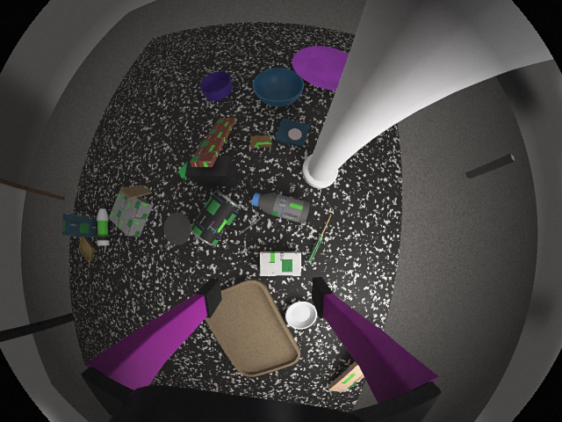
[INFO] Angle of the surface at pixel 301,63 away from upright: 74°
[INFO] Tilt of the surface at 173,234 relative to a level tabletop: 0°
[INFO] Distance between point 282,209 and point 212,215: 6.0 inches
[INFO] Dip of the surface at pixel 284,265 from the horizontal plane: 0°
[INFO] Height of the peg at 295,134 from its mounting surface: 0.3 inches
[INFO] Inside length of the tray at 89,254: 3.4 inches
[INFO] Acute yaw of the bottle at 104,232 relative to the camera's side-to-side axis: 82°
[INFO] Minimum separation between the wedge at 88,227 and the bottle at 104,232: 1.6 inches
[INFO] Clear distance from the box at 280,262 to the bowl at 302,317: 2.7 inches
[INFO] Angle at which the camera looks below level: 82°
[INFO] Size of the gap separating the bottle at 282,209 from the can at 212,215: 1.1 inches
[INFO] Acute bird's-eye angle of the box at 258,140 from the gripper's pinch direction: 1°
